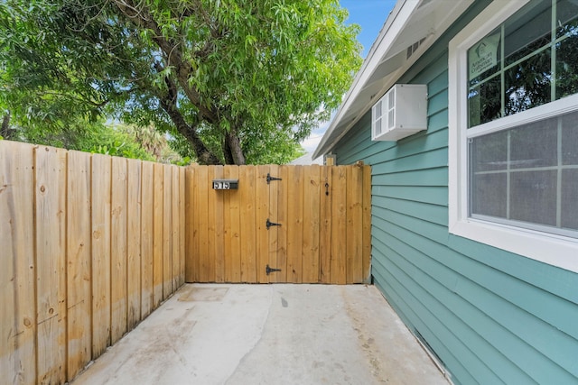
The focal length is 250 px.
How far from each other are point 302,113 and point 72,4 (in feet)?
14.3

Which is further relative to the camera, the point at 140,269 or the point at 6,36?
the point at 6,36

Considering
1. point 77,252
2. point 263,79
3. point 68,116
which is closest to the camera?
point 77,252

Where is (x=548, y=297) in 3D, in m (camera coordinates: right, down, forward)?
(1.09, 0.44, 1.05)

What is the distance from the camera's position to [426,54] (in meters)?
2.03

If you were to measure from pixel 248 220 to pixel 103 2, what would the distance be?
12.7 feet

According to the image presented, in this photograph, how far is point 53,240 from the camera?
63.6 inches

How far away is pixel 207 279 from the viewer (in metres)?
3.52

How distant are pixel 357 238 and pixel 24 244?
322cm

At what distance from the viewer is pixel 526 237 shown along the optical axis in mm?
1142

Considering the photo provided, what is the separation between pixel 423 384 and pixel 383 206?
5.81ft

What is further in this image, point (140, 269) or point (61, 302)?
point (140, 269)

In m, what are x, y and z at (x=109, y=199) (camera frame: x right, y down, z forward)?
(-1.52, 0.06, 2.12)

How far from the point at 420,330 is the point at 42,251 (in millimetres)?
2842

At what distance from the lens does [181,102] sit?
5930 millimetres

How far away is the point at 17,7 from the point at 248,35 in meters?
3.62

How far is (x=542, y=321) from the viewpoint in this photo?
1078 millimetres

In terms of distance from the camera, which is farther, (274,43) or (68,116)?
(68,116)

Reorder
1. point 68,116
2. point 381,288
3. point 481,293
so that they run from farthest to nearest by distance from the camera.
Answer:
point 68,116 → point 381,288 → point 481,293

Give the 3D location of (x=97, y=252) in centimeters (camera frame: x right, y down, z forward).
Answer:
(-152, 48, 197)

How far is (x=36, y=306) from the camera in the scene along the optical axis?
149 centimetres

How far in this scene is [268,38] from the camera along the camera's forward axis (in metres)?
3.26

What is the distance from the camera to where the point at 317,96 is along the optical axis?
543cm
